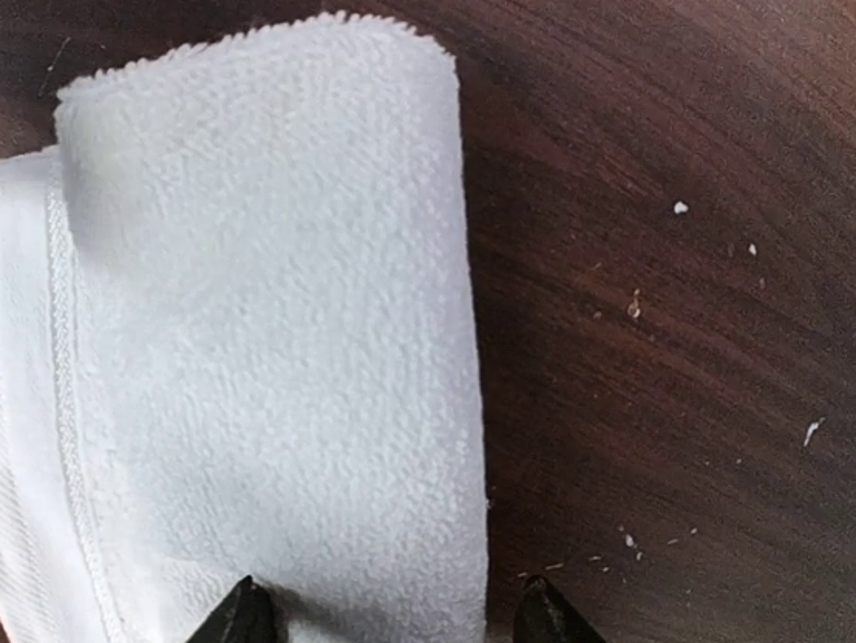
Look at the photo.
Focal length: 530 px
How far ahead, along the approach direction, is the towel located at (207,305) from the gripper fingers?
-> 1.5 centimeters.
Is the arm lined up on the towel, give or take 3 centimeters?
(a) No
(b) Yes
-> (a)
